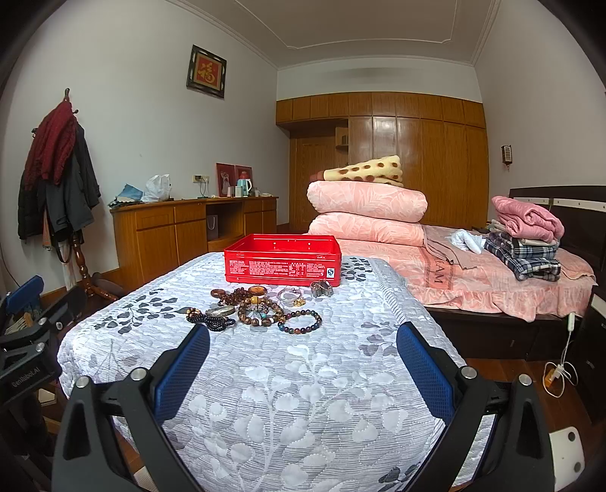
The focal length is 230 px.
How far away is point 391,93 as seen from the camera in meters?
2.901

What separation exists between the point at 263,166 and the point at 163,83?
7.345ft

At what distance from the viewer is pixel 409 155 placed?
308.6 cm

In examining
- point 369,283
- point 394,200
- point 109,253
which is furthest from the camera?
point 109,253

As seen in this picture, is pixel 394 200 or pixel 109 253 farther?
pixel 109 253

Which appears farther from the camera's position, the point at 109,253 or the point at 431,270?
the point at 109,253

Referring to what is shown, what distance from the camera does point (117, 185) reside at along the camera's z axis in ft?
4.931

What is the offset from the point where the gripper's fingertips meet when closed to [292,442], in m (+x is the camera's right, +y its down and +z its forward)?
(-0.010, 0.115, 0.017)

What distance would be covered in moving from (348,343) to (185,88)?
2965 millimetres

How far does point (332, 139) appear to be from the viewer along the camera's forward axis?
3.981 metres

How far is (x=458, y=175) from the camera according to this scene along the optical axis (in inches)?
111.54

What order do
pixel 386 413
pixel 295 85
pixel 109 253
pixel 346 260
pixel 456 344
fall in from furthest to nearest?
pixel 295 85 > pixel 109 253 > pixel 456 344 > pixel 346 260 > pixel 386 413

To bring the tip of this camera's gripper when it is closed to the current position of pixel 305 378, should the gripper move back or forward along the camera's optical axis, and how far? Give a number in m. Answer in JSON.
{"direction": "forward", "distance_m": 0.087}

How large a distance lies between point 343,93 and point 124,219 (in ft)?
12.206

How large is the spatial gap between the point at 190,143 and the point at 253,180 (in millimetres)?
1352

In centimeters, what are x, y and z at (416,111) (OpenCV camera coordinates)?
(180.7, -233.4, 283.2)

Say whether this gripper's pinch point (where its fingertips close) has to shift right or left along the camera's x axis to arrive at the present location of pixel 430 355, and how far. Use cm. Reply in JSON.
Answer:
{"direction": "right", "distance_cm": 5.0}

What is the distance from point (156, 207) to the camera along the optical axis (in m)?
1.531

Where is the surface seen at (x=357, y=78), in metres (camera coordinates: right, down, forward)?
(0.936, -3.082, 3.053)

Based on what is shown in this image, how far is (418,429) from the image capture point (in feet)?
0.463

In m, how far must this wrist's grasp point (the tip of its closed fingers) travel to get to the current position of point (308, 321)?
0.219

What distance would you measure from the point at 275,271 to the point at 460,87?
4351 mm

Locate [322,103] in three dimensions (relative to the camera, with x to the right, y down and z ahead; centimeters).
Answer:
(33.3, -267.8, 338.9)

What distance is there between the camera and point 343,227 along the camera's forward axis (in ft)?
4.001

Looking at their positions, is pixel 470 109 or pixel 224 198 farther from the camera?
pixel 470 109

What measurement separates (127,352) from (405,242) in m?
1.199

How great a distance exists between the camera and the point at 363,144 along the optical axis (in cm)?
333.0
